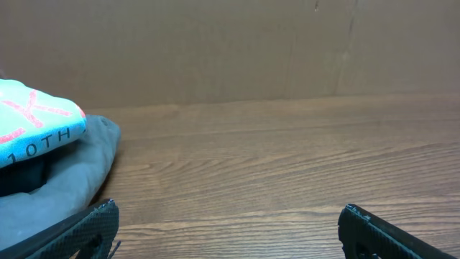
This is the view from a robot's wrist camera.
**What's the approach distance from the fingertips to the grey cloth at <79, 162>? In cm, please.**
17.7 centimetres

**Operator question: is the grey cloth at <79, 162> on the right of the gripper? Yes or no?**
No

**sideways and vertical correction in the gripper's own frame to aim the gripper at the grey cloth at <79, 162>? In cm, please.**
19.3 centimetres left, then 9.5 centimetres down

